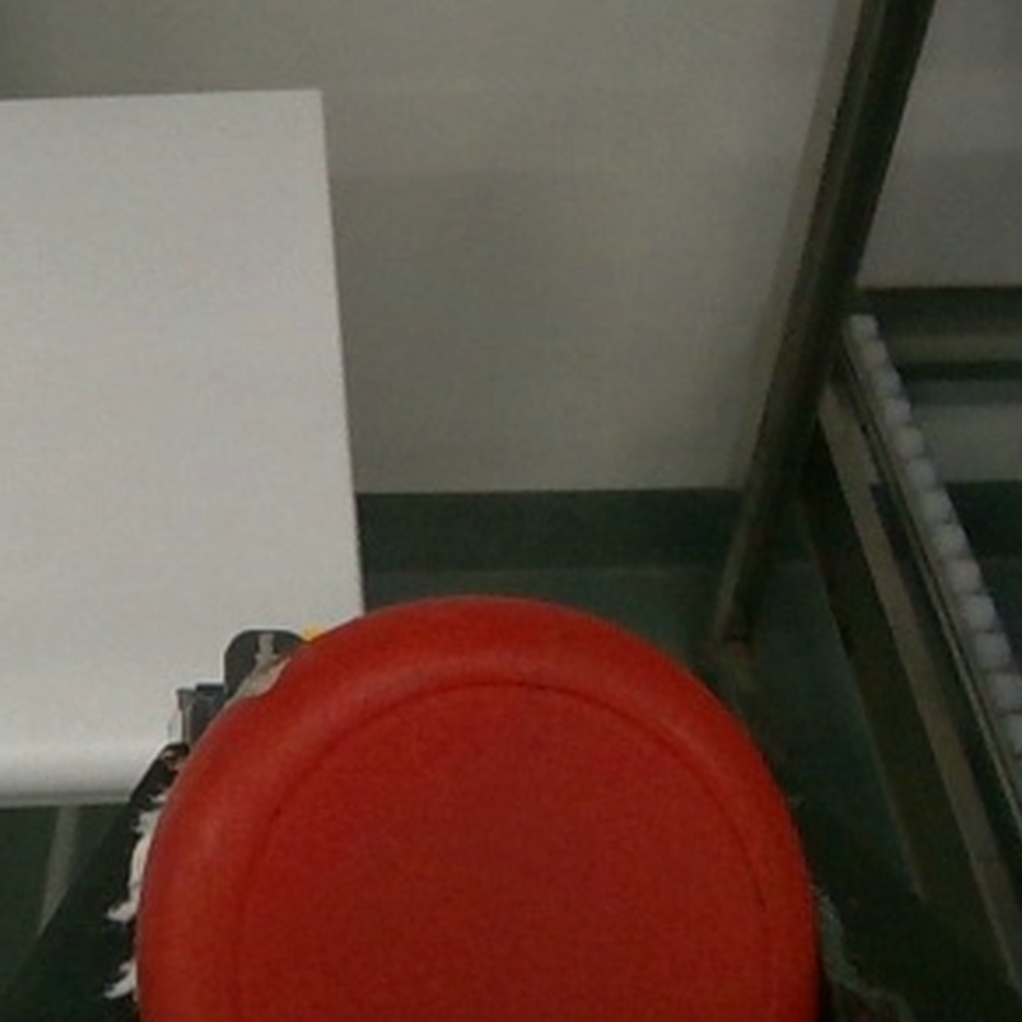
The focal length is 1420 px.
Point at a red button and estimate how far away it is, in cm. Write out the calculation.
Position in the image: (481, 943)
Endpoints: (141, 938), (813, 938)
Apparent size = 813 - 141 = 672 px
Real size ~ 3.3 cm
Depth = focal length * real size / apparent size = 1420 * 3.3 / 672 = 7.0 cm
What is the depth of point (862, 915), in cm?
7.9
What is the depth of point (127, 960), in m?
0.073
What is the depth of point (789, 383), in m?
1.166
